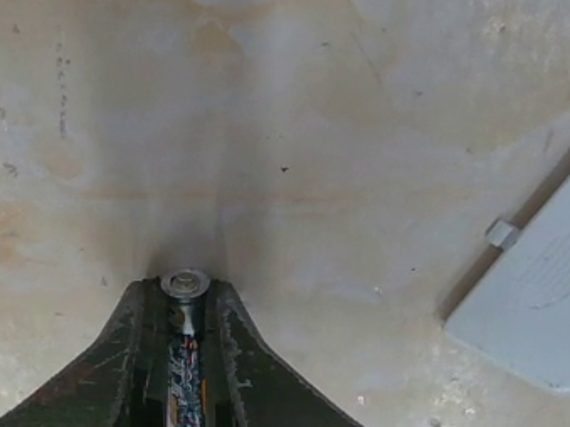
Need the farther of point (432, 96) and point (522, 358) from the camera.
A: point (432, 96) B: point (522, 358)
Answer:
B: point (522, 358)
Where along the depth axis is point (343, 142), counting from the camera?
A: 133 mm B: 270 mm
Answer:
A: 133 mm
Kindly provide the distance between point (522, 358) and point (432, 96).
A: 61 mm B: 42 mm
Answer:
A: 61 mm
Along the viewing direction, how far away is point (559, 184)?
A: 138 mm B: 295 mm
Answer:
A: 138 mm
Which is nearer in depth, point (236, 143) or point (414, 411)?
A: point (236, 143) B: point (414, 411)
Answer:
A: point (236, 143)
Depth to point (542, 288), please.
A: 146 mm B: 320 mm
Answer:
A: 146 mm
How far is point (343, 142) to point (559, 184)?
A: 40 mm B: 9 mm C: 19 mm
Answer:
A: 40 mm
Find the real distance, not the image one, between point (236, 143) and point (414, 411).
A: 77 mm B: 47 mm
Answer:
A: 77 mm
